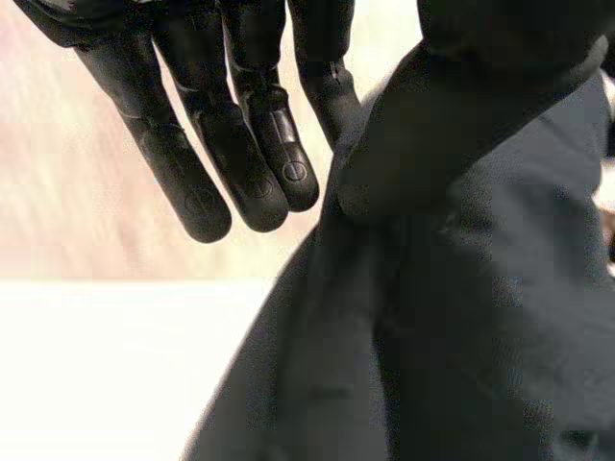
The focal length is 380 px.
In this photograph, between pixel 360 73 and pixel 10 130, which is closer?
pixel 10 130

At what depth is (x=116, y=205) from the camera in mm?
662

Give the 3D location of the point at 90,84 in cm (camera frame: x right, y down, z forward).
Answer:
(-34.5, -23.7, 59.2)

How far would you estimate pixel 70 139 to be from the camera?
0.597 m

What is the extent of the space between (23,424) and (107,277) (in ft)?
1.102

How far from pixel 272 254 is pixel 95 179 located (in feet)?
1.280

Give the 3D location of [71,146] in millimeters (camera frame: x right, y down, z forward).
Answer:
(-380, -140, 600)

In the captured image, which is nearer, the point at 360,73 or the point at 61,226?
the point at 61,226

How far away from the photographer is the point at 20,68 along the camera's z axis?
54.1 cm

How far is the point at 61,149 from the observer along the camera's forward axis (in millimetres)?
594

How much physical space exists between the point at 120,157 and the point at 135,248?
0.169 metres

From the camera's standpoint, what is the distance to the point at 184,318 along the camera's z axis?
64.3cm

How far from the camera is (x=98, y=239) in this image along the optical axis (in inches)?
26.06

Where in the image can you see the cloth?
[461,336]

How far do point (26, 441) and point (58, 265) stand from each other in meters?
0.348

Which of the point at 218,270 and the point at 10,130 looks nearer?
the point at 10,130

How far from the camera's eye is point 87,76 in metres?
0.587

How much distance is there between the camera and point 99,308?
602 millimetres
